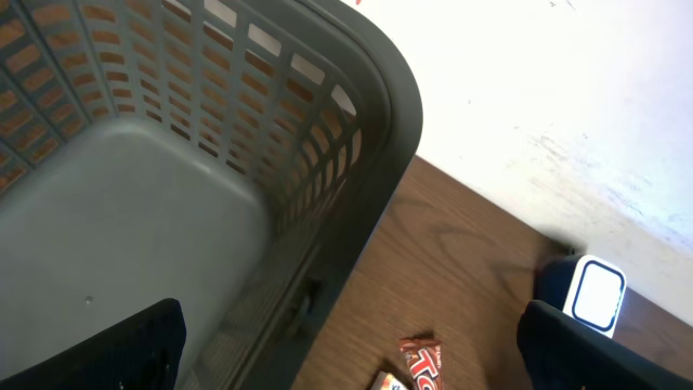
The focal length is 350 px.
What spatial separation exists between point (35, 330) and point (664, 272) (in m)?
0.827

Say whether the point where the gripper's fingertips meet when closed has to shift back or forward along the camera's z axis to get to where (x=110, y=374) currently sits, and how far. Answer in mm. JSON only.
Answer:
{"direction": "back", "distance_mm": 24}

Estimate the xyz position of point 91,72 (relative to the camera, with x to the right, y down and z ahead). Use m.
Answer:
(-0.242, -0.116, 0.326)

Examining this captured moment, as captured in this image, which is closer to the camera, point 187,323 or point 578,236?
point 187,323

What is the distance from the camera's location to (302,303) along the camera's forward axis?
0.148m

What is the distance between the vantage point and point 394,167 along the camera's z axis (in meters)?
0.184

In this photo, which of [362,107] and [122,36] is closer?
[362,107]

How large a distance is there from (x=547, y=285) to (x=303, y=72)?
498 mm

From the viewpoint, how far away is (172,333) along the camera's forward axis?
95 millimetres

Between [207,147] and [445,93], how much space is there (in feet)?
0.999

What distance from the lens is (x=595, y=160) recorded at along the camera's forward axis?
446 millimetres

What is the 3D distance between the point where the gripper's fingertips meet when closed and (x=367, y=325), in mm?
369

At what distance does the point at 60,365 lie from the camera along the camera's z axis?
0.062 metres

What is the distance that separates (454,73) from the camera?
428mm

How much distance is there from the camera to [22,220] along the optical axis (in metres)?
0.334

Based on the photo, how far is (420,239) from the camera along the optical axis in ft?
1.691

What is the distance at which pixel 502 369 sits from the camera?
48.4 centimetres

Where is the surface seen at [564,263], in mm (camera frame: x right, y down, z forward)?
(321, 101, 519)

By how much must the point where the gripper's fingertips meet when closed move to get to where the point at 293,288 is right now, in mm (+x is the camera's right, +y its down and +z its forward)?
(-23, 7, 59)

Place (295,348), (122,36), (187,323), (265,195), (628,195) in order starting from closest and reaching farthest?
1. (295,348)
2. (122,36)
3. (187,323)
4. (265,195)
5. (628,195)

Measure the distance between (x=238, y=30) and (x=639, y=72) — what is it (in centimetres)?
37.6

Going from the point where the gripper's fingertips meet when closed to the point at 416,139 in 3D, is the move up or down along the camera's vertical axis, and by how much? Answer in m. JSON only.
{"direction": "up", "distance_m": 0.065}

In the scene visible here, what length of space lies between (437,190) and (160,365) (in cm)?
51.1

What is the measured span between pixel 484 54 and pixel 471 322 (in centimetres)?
35.3

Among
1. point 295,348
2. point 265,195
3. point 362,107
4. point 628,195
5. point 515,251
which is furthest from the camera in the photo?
point 515,251

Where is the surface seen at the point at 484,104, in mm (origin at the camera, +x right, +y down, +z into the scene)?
(173, -117, 447)

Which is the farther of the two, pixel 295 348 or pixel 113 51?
pixel 113 51
